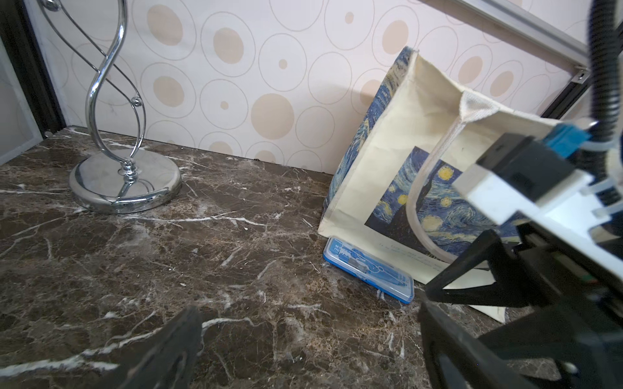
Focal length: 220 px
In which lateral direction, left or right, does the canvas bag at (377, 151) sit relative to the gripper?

right

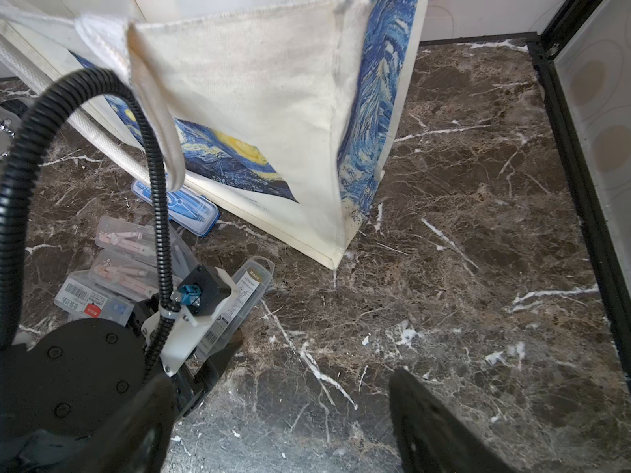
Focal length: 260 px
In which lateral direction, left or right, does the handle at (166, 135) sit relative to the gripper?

left

